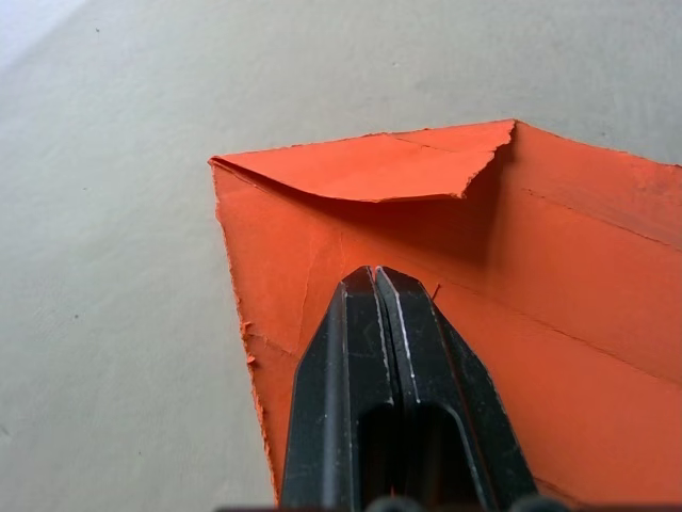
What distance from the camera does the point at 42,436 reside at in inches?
3.21

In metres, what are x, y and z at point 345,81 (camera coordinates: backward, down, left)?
(-0.140, -0.058, -0.001)

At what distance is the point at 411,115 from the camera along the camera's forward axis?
5.37 inches

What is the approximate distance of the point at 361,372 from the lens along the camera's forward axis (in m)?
0.060

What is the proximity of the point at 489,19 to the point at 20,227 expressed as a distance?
0.172m

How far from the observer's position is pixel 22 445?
80 millimetres

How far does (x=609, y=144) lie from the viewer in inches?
5.29

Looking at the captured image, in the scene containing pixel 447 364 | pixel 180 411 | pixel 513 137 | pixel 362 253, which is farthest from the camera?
pixel 513 137

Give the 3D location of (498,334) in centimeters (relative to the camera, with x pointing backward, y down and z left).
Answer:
(-9.7, 1.8, -3.6)

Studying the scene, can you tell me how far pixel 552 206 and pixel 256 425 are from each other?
0.095 metres

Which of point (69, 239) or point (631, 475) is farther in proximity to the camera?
point (69, 239)

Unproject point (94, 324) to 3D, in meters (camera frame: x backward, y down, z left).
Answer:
(-0.094, 0.016, 0.056)

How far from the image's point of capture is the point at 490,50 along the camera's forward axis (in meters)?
0.154

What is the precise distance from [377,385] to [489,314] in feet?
0.169

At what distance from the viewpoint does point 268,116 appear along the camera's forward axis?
0.425ft

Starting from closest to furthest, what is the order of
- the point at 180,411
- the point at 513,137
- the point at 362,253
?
the point at 180,411 < the point at 362,253 < the point at 513,137

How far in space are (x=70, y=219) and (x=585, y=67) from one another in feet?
0.578

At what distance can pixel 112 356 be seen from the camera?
90mm

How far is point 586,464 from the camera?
0.083 meters

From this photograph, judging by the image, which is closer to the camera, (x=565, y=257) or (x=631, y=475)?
(x=631, y=475)

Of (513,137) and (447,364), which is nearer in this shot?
(447,364)

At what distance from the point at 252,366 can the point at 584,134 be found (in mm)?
125

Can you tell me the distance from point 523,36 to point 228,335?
153 mm
